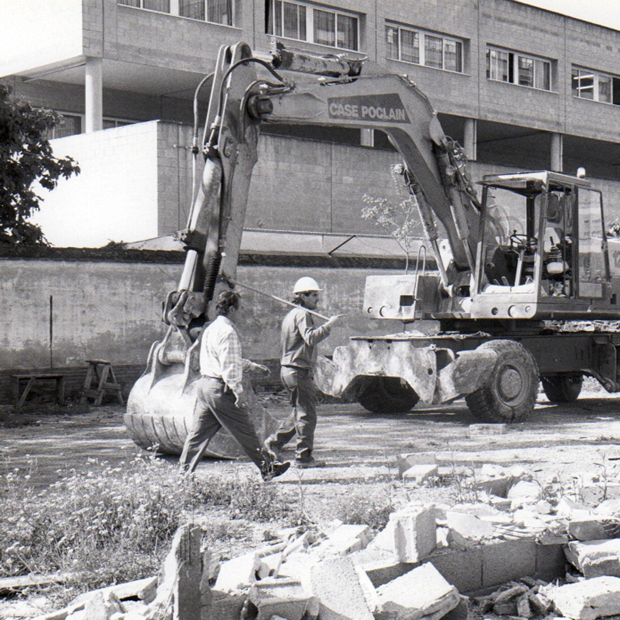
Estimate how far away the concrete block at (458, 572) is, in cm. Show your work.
Edges: (428, 560), (482, 560)
Real size ≈ 31.8 cm
Apparent size = 482 − 428 = 54 px
Focal length ≈ 980 px
Depth = focal length × real size ÷ apparent size = 980 × 31.8 ÷ 54 = 577.1 cm
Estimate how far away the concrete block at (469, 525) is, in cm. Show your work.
Edges: (446, 520), (492, 532)
Real size ≈ 29.1 cm
Apparent size = √((492 − 446)² + (532 − 520)²) = 48 px
Depth = focal length × real size ÷ apparent size = 980 × 29.1 ÷ 48 = 594.1 cm
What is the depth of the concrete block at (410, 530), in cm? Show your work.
Edges: (413, 506), (413, 563)
Real size ≈ 32.1 cm
Apparent size = 563 − 506 = 57 px
Depth = focal length × real size ÷ apparent size = 980 × 32.1 ÷ 57 = 551.9 cm
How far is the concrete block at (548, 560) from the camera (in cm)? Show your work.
Edges: (550, 545), (550, 580)
Real size ≈ 22.5 cm
Apparent size = 580 − 545 = 35 px
Depth = focal length × real size ÷ apparent size = 980 × 22.5 ÷ 35 = 630.0 cm
